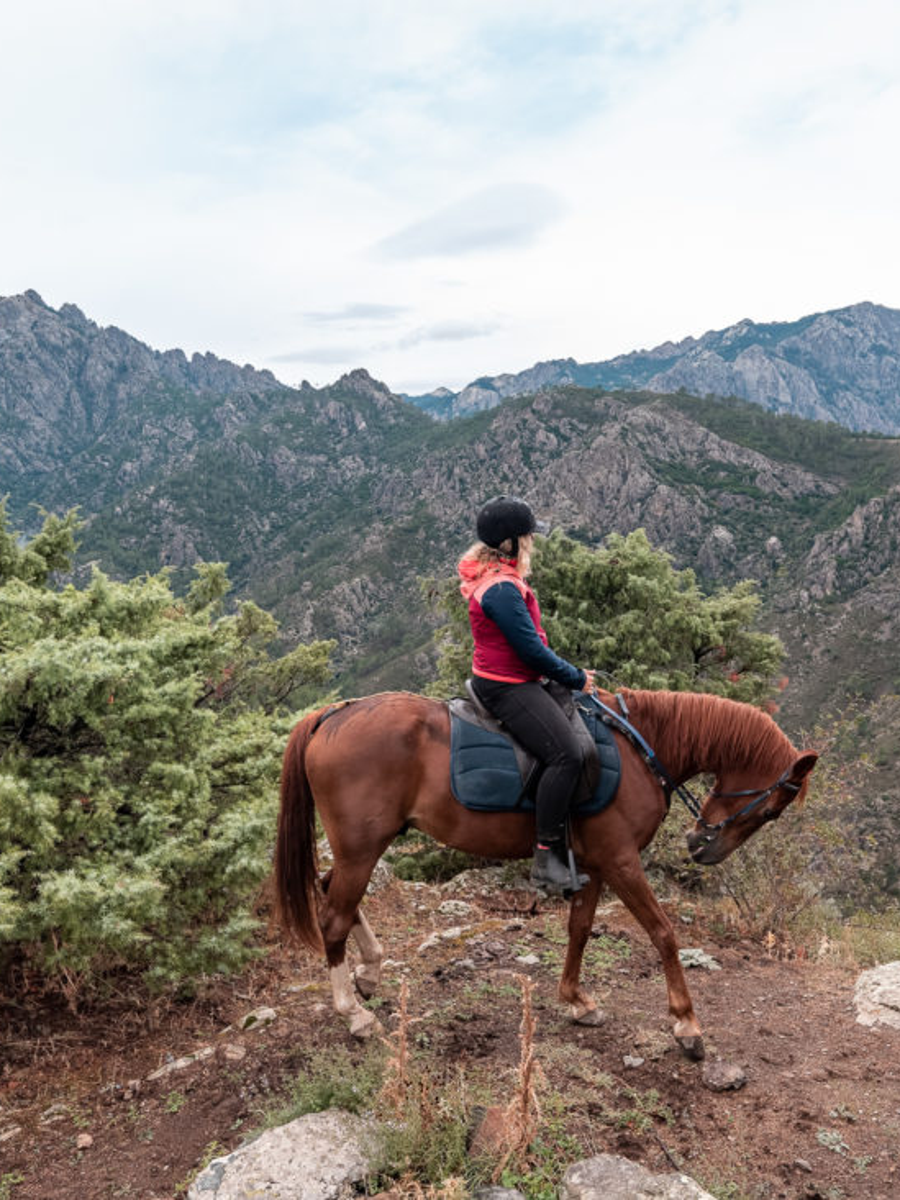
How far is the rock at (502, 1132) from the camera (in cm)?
362.5
